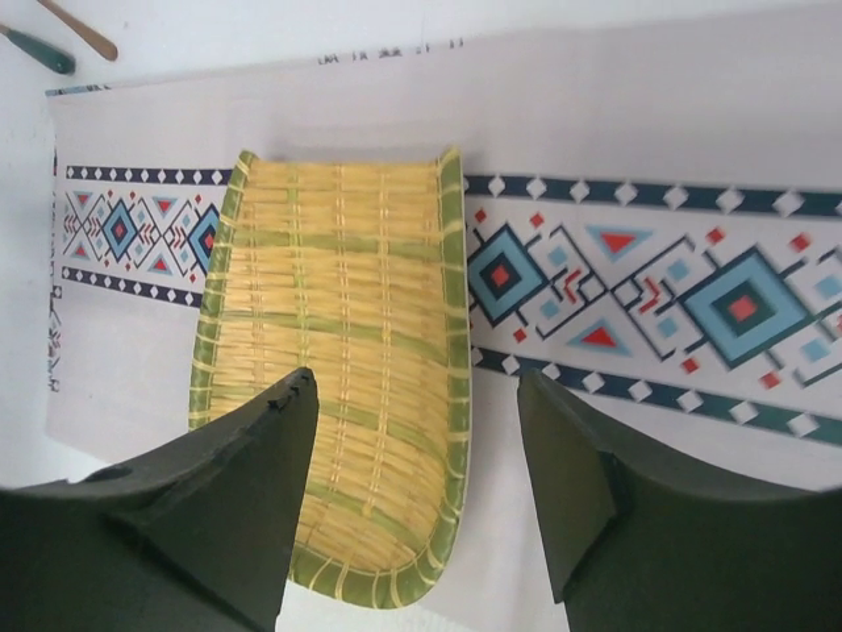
Prompt: how far is the teal handle off the gripper centerline, left or right?
[A] 0.268 metres right [B] 0.268 metres left
Response: B

Prompt: Tell me the distance between the camera and the teal handle.
[A] 0.809 metres [B] 0.376 metres
Response: B

